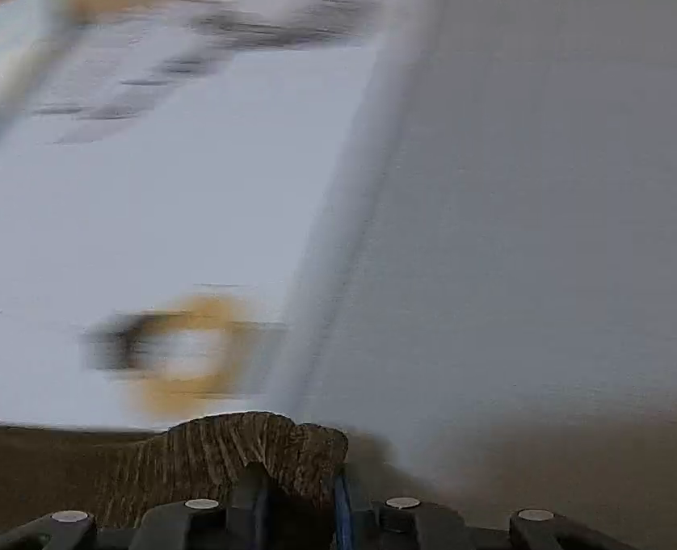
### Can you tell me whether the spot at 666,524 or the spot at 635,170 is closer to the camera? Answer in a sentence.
Measured from the camera, the closer of the spot at 666,524 and the spot at 635,170 is the spot at 666,524.

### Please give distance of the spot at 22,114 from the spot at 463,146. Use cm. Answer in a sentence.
The vector from the spot at 22,114 to the spot at 463,146 has a length of 35.3 cm.

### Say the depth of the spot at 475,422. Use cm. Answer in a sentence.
The photo places the spot at 475,422 at a depth of 18.1 cm.

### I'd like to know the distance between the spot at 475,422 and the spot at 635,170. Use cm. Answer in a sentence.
Taking depth into account, the spot at 475,422 and the spot at 635,170 are 12.7 cm apart.

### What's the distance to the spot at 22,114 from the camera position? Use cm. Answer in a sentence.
Relative to the camera, the spot at 22,114 sits at a depth of 42.4 cm.

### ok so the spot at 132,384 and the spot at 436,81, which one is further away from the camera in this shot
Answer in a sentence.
In terms of distance to the camera, between the spot at 132,384 and the spot at 436,81 the larger belongs to the spot at 436,81.

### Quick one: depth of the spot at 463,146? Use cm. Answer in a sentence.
Relative to the camera, the spot at 463,146 sits at a depth of 25.8 cm.

